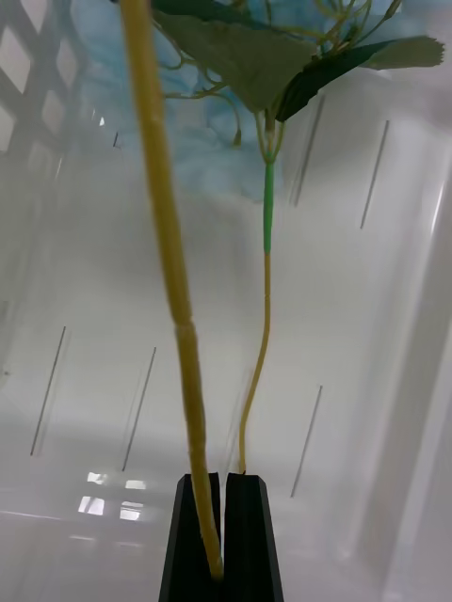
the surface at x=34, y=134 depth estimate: 20.2 cm
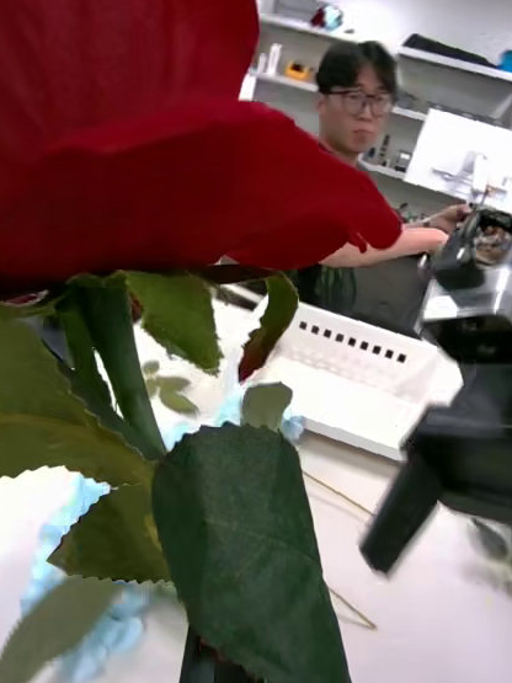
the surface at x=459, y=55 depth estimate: 466.4 cm
